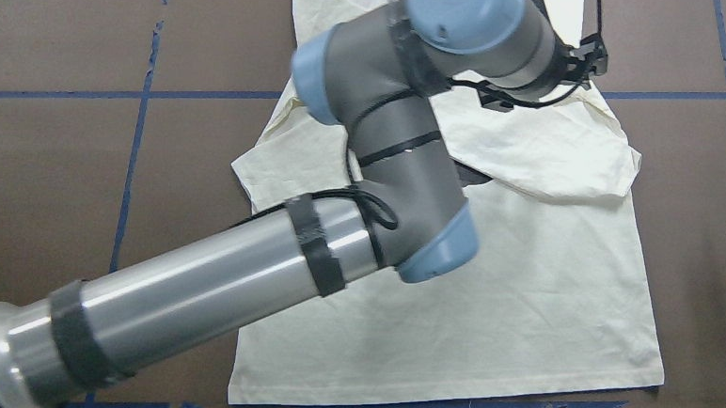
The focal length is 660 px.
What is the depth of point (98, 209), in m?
0.832
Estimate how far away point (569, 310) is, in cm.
79.4
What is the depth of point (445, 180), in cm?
52.4
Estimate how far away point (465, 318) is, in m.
0.791
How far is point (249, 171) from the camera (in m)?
0.850
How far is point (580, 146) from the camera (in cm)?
86.4
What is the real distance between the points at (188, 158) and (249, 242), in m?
0.427
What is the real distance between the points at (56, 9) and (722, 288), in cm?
98.0
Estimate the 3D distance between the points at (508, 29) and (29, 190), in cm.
69.7
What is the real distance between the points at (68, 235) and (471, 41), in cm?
63.3
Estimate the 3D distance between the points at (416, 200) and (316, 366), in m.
0.353
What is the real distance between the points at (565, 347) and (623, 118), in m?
0.315
